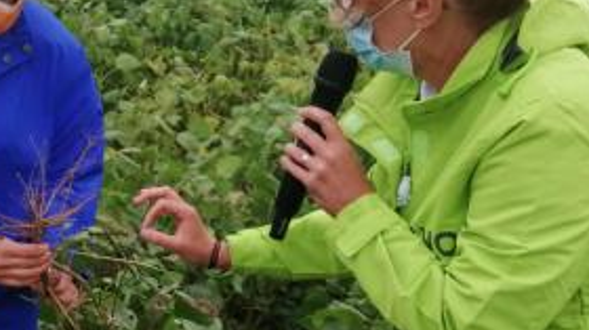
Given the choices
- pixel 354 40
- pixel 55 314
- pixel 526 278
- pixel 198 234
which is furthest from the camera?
pixel 55 314

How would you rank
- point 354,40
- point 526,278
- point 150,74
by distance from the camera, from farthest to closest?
1. point 150,74
2. point 354,40
3. point 526,278

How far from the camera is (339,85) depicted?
1.89 m

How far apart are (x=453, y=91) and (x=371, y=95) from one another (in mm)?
303

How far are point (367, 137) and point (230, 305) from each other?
5.43 feet

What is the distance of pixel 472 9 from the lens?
1671 millimetres

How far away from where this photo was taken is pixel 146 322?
2890 millimetres

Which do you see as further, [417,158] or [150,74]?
[150,74]

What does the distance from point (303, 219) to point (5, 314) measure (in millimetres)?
747

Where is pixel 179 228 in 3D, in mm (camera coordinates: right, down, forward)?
(-229, 126, 2278)

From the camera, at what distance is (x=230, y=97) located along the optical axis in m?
5.68

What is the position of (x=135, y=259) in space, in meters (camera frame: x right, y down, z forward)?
(-0.40, 0.24, 2.87)

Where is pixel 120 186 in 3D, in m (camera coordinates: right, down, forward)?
(-0.55, 0.07, 3.62)

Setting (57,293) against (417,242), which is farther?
(57,293)

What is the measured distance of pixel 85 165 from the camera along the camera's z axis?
8.26 ft

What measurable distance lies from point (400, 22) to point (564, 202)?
362 mm

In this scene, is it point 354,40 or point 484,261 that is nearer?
point 484,261

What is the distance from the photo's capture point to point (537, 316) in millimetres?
1567

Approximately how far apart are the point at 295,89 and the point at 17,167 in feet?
10.4

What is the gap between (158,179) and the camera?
3772 millimetres

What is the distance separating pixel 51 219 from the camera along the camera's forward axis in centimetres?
235

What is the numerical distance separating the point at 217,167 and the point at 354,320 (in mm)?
912

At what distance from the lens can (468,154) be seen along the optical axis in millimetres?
1615
